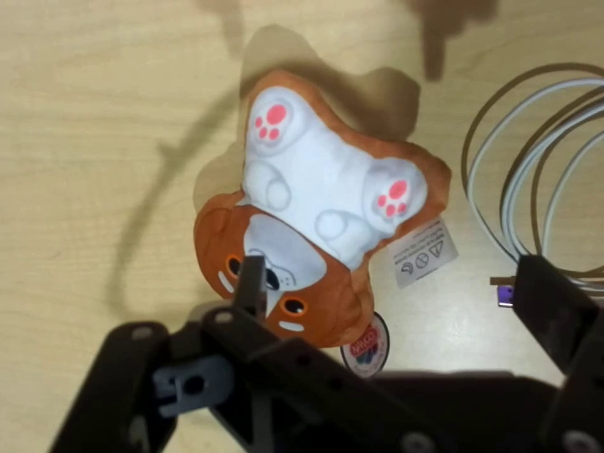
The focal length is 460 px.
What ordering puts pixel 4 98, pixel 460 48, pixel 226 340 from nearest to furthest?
pixel 226 340
pixel 460 48
pixel 4 98

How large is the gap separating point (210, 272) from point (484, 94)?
0.170 meters

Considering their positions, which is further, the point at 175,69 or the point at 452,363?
the point at 452,363

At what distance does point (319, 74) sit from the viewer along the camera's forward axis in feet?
0.799

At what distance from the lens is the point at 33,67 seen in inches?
10.46

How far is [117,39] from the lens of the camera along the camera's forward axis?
253mm

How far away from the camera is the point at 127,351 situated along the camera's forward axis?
10.0 centimetres

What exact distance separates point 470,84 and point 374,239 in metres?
0.096

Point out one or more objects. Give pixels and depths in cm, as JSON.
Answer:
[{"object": "table", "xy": [8, 251], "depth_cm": 31.0}, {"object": "doll", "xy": [311, 176], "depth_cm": 20.6}]

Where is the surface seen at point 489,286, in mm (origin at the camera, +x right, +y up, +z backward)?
(110, -35, -269)

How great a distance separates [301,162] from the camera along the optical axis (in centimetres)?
20.7

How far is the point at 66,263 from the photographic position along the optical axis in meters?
0.307

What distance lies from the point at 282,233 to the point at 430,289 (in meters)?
0.112

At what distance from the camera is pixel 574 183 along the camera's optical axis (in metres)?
0.244

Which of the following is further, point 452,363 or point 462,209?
point 452,363

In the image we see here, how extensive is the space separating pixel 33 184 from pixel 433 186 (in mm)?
242

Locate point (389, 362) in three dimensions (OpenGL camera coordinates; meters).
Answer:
(0.056, -0.088, -0.296)

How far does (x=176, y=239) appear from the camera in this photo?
28.9cm
